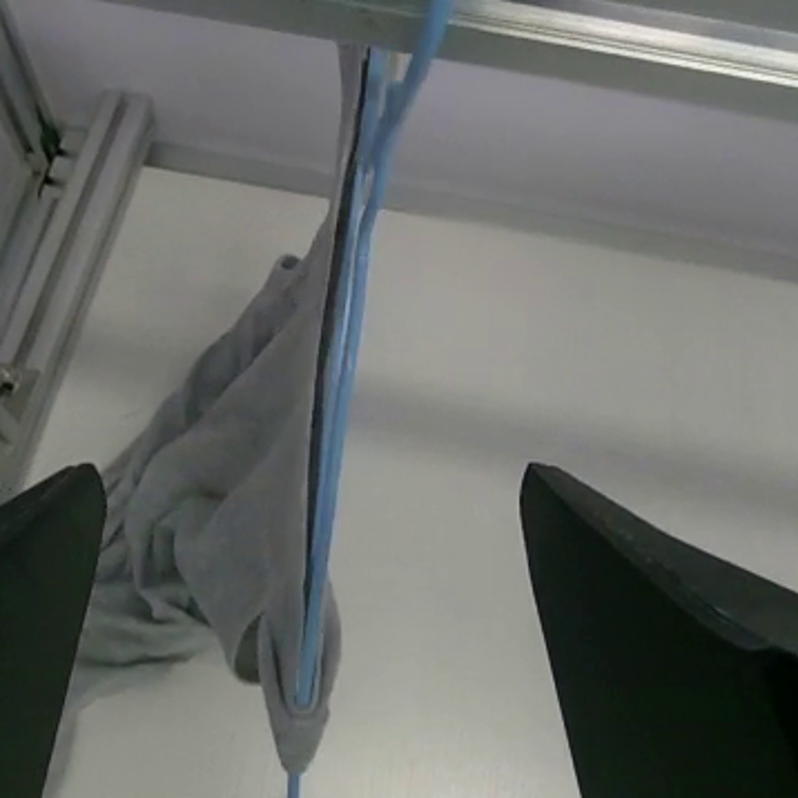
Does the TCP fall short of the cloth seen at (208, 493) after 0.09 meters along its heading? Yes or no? Yes.
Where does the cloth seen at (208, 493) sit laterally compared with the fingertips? 6.9 centimeters to the left.
